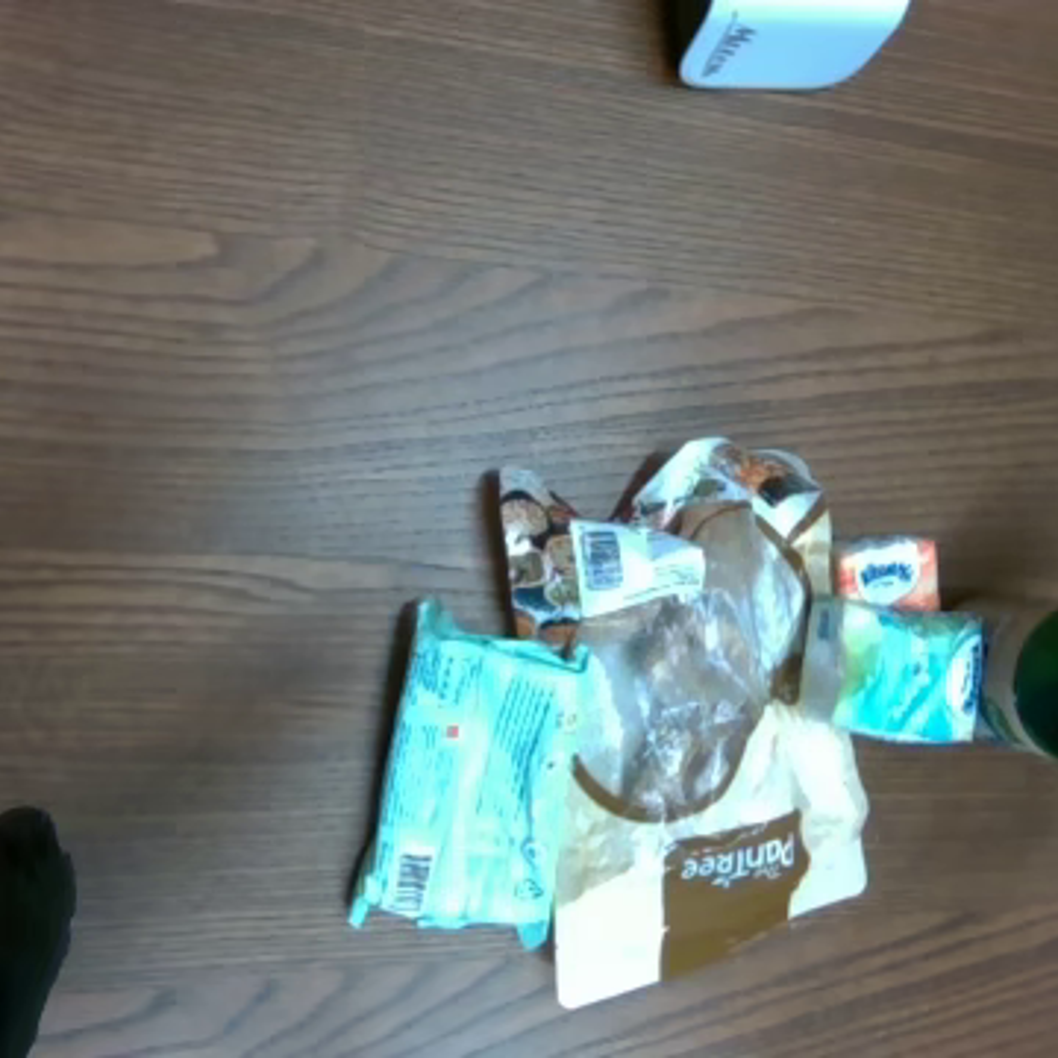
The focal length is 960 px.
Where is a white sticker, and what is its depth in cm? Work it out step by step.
Position in the image: (642, 562)
Edge pixels: (578, 569), (704, 555)
Span in the image = √((704 − 578)² + (569 − 555)²) = 127 px
Physical span ≈ 5.0 cm
Depth = focal length × physical span ÷ span in the image = 960 × 5.0 ÷ 127 = 37.8 cm
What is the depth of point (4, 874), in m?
0.085
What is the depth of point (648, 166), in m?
0.412
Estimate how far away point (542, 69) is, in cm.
39.9
